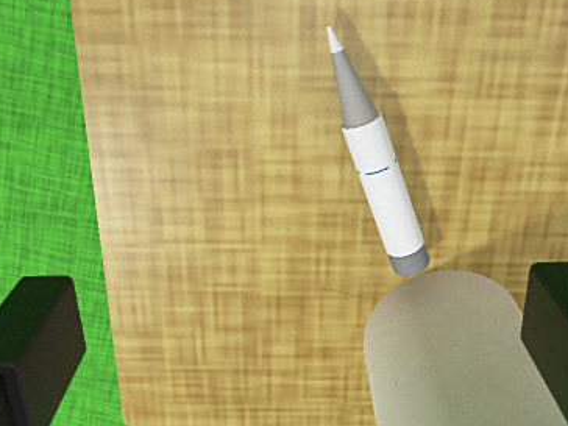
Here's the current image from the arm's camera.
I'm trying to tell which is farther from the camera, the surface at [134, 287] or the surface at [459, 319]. The surface at [134, 287]
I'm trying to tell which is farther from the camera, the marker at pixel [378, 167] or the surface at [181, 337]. The surface at [181, 337]
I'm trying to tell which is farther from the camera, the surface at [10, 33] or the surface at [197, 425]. The surface at [197, 425]
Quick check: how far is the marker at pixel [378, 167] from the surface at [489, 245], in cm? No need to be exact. 7 cm
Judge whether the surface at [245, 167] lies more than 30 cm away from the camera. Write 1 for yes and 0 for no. 0
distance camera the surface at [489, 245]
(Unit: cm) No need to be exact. 26 cm
